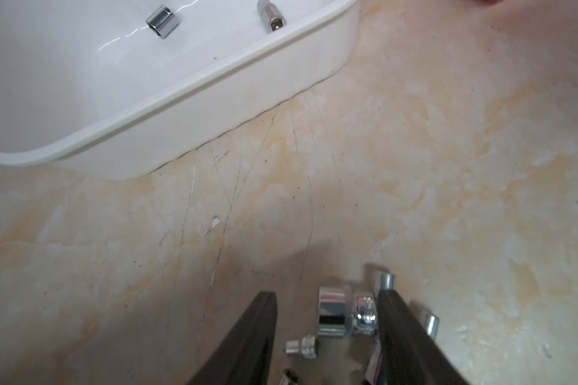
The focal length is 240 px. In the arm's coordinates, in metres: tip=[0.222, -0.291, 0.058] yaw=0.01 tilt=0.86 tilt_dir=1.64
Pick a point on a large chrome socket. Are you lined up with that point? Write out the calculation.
Large chrome socket: at (334, 312)
Where the gripper would land if lowered vertically: (329, 295)
Offset right in the picture ≈ 0.002 m
Offset up in the picture ≈ -0.007 m
Picture right, in the arm's axes = (cos(yaw), sin(yaw)) = (cos(0.01), sin(0.01)) = (1.000, 0.010)
Picture up, in the arm's axes = (-sin(yaw), cos(yaw)) = (-0.010, 1.000)
Move = offset right × picture right + offset up × picture up = 0.002 × (1.000, 0.010) + (-0.007) × (-0.010, 1.000) = (0.002, -0.007) m
Target = tip + move = (0.222, -0.291) + (0.002, -0.007) = (0.224, -0.298) m
Distance to move = √(0.002² + (-0.007)²) = 0.007 m
Lined up (within 0.02 m)? 0.007 < 0.02, so yes
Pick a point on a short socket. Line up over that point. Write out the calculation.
Short socket: at (163, 22)
Where the gripper would land if lowered vertically: (329, 295)
Offset right in the picture ≈ -0.144 m
Offset up in the picture ≈ 0.202 m
Picture right, in the arm's axes = (cos(yaw), sin(yaw)) = (cos(0.01), sin(0.01)) = (1.000, 0.010)
Picture up, in the arm's axes = (-sin(yaw), cos(yaw)) = (-0.010, 1.000)
Move = offset right × picture right + offset up × picture up = -0.144 × (1.000, 0.010) + 0.202 × (-0.010, 1.000) = (-0.146, 0.201) m
Target = tip + move = (0.222, -0.291) + (-0.146, 0.201) = (0.076, -0.090) m
Distance to move = √((-0.146)² + 0.201²) = 0.248 m
Lined up to begin with (within 0.02 m)? 0.248 ≥ 0.02, so no
